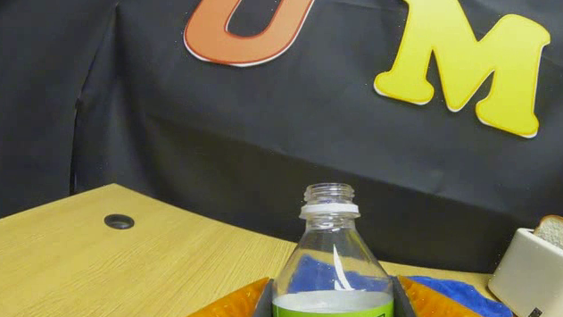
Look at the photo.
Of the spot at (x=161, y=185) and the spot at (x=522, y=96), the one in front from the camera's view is the spot at (x=522, y=96).
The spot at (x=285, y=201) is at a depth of 494 millimetres.
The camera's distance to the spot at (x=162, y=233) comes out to 427 millimetres.
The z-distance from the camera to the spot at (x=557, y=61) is 333 millimetres.
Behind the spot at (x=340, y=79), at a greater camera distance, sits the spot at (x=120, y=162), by 130 millimetres.
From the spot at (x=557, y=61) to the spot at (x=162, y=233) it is 827 millimetres.
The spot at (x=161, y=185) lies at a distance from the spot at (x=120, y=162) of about 139 millimetres.
